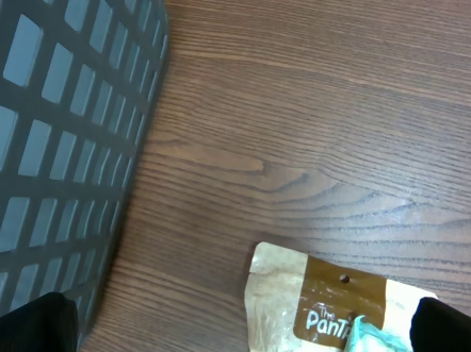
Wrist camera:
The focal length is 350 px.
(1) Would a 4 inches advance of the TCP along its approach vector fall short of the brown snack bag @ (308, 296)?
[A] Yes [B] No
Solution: A
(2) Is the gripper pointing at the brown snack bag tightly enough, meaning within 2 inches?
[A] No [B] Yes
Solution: A
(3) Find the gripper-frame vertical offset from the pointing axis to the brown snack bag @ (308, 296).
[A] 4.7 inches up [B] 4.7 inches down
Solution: B
